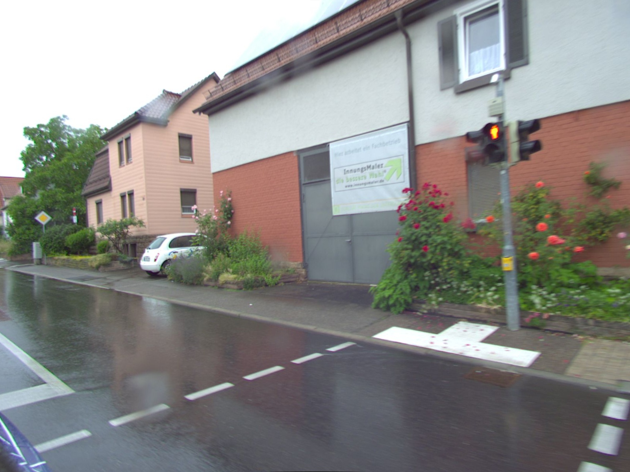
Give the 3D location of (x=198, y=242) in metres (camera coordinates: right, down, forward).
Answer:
(-3.90, 0.22, 13.19)

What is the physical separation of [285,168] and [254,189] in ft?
5.38

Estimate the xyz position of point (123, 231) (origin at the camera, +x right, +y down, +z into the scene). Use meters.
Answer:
(-9.09, -0.19, 18.76)

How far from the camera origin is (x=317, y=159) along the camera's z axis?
12.6 m

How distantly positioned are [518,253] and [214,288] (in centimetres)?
790

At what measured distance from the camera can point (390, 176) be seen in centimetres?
934

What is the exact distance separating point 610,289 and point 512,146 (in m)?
2.78

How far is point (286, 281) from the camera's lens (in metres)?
11.3

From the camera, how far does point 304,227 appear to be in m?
11.4

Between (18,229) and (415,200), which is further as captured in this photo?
(18,229)

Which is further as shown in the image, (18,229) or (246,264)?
(18,229)

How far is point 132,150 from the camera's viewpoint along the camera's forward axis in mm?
19576

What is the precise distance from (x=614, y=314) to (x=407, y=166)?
4.98m

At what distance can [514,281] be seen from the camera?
6455 mm

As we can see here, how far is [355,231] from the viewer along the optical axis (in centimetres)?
1021

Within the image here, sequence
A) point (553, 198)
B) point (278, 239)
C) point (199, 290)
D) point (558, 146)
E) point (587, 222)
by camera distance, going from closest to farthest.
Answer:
point (553, 198) → point (587, 222) → point (558, 146) → point (199, 290) → point (278, 239)

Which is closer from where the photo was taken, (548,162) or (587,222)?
(587,222)

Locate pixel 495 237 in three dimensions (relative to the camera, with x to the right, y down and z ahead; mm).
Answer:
(3483, 36, 7565)

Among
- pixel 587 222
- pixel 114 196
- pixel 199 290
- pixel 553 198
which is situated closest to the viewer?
pixel 553 198

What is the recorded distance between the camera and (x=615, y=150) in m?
6.45

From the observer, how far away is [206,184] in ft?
70.0

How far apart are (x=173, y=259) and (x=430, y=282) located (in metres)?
8.87

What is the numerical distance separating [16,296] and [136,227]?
18751mm
